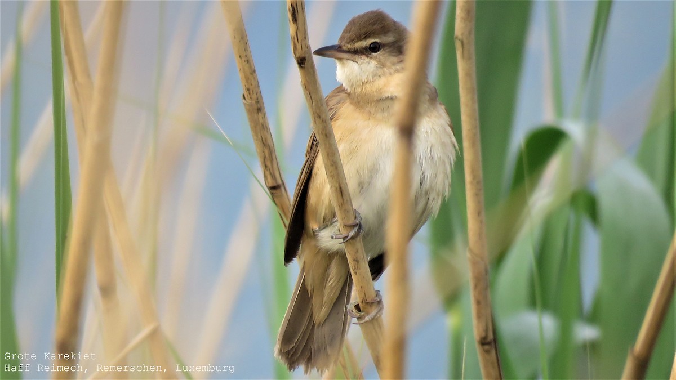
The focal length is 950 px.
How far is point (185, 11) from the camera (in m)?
0.433
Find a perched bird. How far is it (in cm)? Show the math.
Position in the image: (364, 183)
Endpoints: (305, 370), (402, 26)
Apparent size = sqrt((402 - 305)^2 + (370 - 26)^2) = 357 px
Actual size: about 16.5 cm
Distance from the camera = focal length * actual size / apparent size = 950 * 16.5 / 357 = 43.9 cm
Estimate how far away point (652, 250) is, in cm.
38.7
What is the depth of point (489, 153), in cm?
44.5
